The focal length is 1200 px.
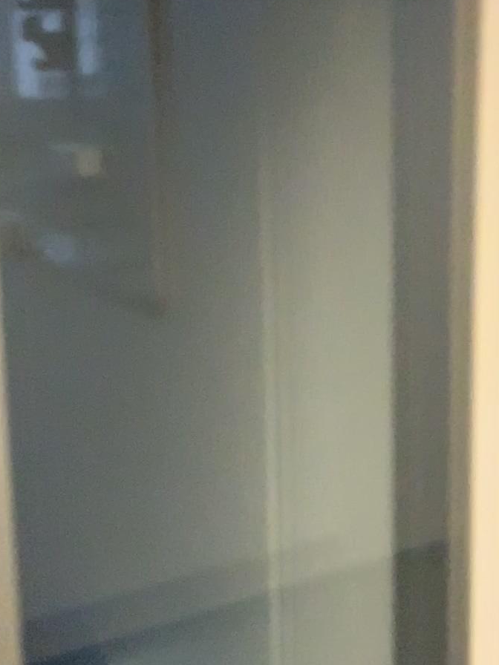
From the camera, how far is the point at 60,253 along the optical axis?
203cm

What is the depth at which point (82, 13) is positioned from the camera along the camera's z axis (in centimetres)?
179

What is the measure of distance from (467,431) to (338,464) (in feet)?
0.99

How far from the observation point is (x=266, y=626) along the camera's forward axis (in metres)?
1.63

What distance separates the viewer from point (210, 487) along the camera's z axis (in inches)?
66.9

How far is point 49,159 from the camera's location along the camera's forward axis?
6.58ft

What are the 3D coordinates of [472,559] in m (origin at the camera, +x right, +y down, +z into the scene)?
(0.21, 0.22, 1.16)

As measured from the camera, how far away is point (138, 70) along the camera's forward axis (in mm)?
1672

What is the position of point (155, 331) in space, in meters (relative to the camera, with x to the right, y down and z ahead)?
(-0.14, 0.00, 1.77)

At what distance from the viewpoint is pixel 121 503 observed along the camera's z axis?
200 centimetres

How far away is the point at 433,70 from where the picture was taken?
3.45 ft

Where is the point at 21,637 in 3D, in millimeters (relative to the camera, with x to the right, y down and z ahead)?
(-448, 598, 2392)

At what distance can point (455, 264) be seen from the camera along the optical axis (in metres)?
1.08
